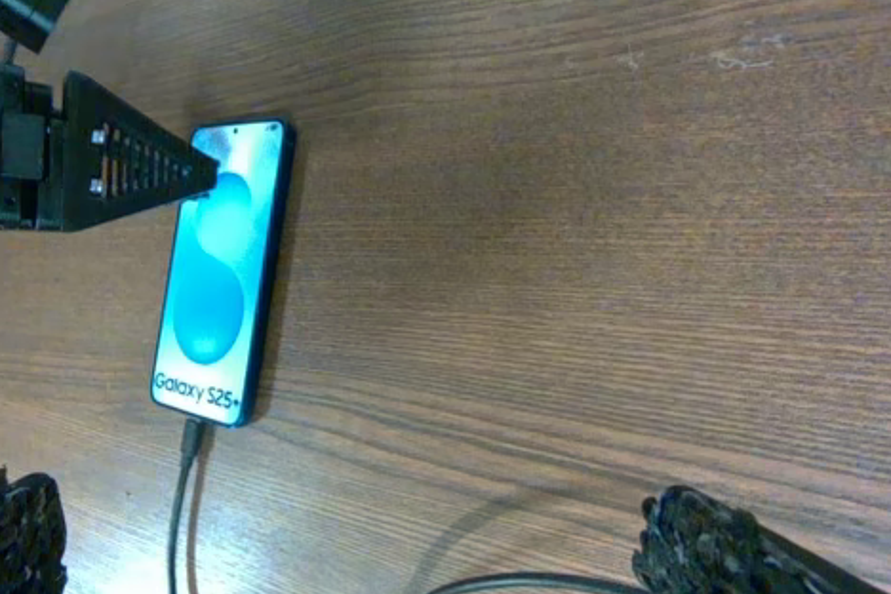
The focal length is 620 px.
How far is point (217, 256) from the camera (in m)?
0.329
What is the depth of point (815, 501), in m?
0.186
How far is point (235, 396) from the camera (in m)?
0.311
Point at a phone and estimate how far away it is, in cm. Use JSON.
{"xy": [227, 229], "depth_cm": 32.8}
